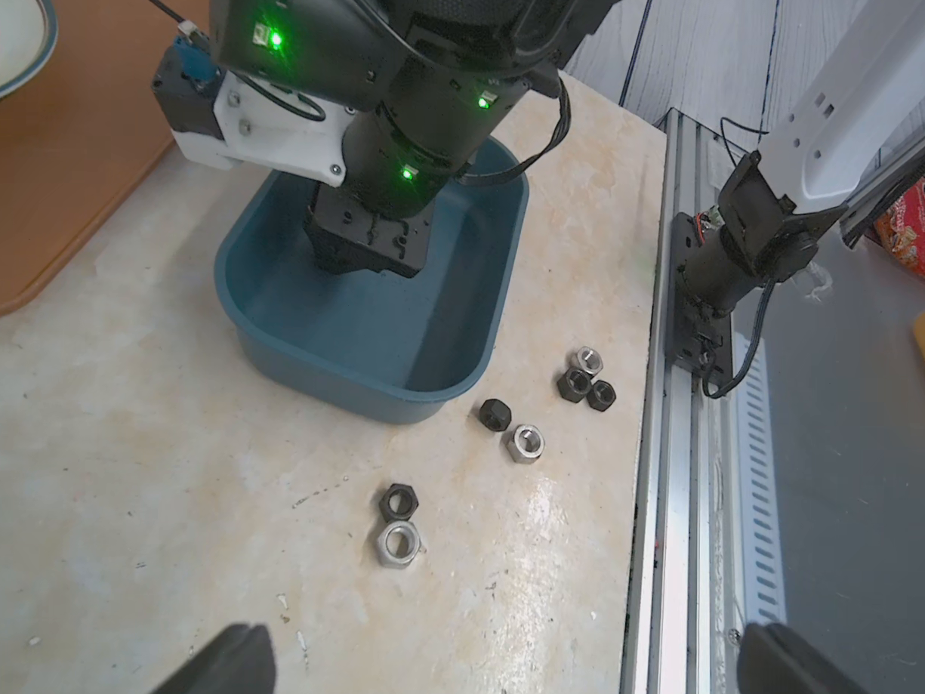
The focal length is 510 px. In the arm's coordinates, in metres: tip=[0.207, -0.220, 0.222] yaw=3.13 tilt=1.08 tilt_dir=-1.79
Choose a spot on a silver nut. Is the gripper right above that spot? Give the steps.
Silver nut: at (400, 541)
Where the gripper would land: (348, 678)
Offset right in the image ≈ 0.021 m
Offset up in the image ≈ 0.065 m
Image right, in the arm's axes = (cos(yaw), sin(yaw)) = (cos(3.13), sin(3.13)) = (-1.000, 0.012)
Image up, in the arm's axes = (-sin(yaw), cos(yaw)) = (-0.012, -1.000)
Move = offset right * image right + offset up * image up = 0.021 * (-1.000, 0.012) + 0.065 * (-0.012, -1.000) = (-0.022, -0.065) m
Goal = tip + move = (0.207, -0.220) + (-0.022, -0.065) = (0.185, -0.285) m
Length of the move = sqrt((-0.022)^2 + (-0.065)^2) = 0.069 m
Lined up (within 0.02 m)? 0.069 >= 0.02, so no
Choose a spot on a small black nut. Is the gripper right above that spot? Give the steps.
Small black nut: at (576, 381)
Where the gripper would land: (348, 678)
Offset right in the image ≈ 0.151 m
Offset up in the image ≈ 0.191 m
Image right, in the arm's axes = (cos(yaw), sin(yaw)) = (cos(3.13), sin(3.13)) = (-1.000, 0.012)
Image up, in the arm's axes = (-sin(yaw), cos(yaw)) = (-0.012, -1.000)
Move = offset right * image right + offset up * image up = 0.151 * (-1.000, 0.012) + 0.191 * (-0.012, -1.000) = (-0.153, -0.189) m
Goal = tip + move = (0.207, -0.220) + (-0.153, -0.189) = (0.054, -0.409) m
Length of the move = sqrt((-0.153)^2 + (-0.189)^2) = 0.243 m
Lined up (within 0.02 m)? 0.243 >= 0.02, so no
